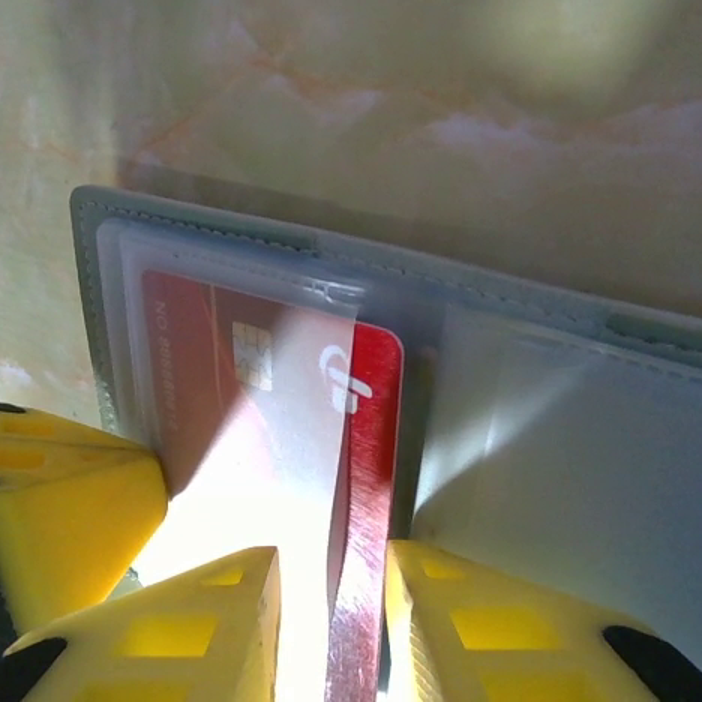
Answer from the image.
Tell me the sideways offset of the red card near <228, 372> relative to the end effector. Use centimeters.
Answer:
1.8 centimeters to the left to line up with the red card near <228, 372>.
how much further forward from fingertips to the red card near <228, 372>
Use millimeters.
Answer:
23 millimeters or so.
